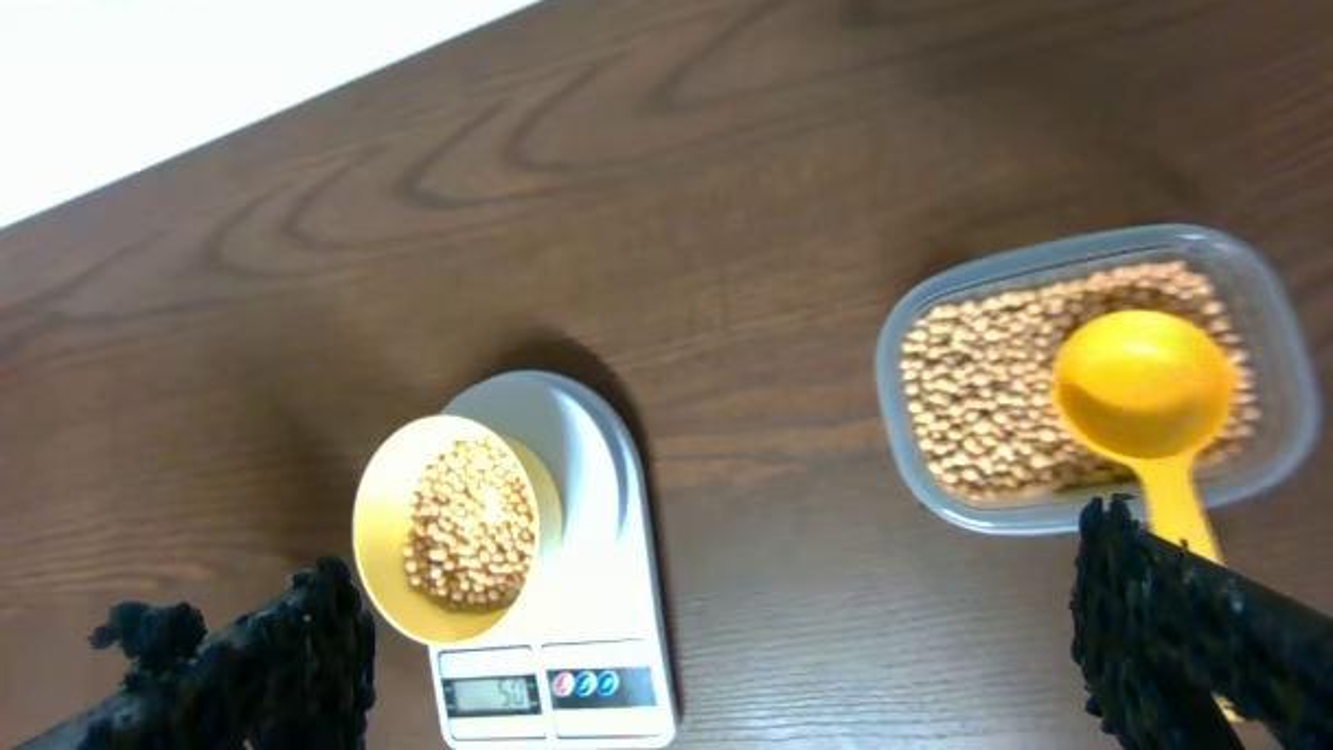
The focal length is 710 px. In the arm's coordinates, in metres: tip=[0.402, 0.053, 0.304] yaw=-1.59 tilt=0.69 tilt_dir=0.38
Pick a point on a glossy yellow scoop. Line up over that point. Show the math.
Glossy yellow scoop: at (1143, 373)
Where the gripper would land: (874, 523)
Gap right in the image ≈ 0.121 m
Gap up in the image ≈ 0.066 m
Image right, in the arm's axes = (cos(yaw), sin(yaw)) = (cos(-1.59), sin(-1.59)) = (-0.019, -1.000)
Image up, in the arm's axes = (-sin(yaw), cos(yaw)) = (1.000, -0.019)
Move = gap right · image right + gap up · image up = 0.121 · (-0.019, -1.000) + 0.066 · (1.000, -0.019) = (0.064, -0.122) m
Target = tip + move = (0.402, 0.053) + (0.064, -0.122) = (0.466, -0.069) m
Length of the move = √(0.064² + (-0.122)²) = 0.138 m
Lined up before the move (within 0.02 m)? 0.138 ≥ 0.02, so no
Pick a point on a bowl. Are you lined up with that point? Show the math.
Bowl: at (426, 621)
Where the gripper would land: (874, 523)
Gap right in the image ≈ -0.233 m
Gap up in the image ≈ -0.053 m
Image right, in the arm's axes = (cos(yaw), sin(yaw)) = (cos(-1.59), sin(-1.59)) = (-0.019, -1.000)
Image up, in the arm's axes = (-sin(yaw), cos(yaw)) = (1.000, -0.019)
Move = gap right · image right + gap up · image up = -0.233 · (-0.019, -1.000) + (-0.053) · (1.000, -0.019) = (-0.049, 0.234) m
Target = tip + move = (0.402, 0.053) + (-0.049, 0.234) = (0.353, 0.287) m
Length of the move = √((-0.049)² + 0.234²) = 0.239 m
Lined up (within 0.02 m)? 0.239 ≥ 0.02, so no
